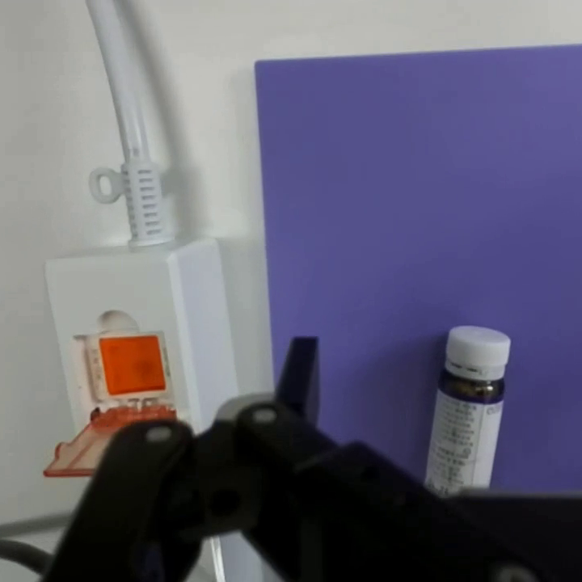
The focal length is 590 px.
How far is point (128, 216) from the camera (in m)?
0.208
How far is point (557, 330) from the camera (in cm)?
22.1
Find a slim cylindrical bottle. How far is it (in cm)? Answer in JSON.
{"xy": [469, 416], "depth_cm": 20.7}
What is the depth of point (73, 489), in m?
0.259
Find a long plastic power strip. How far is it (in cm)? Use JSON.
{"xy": [199, 339], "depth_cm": 20.7}
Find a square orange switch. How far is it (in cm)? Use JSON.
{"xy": [133, 366], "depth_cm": 20.5}
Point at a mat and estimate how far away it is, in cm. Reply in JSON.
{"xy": [562, 162], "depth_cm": 20.8}
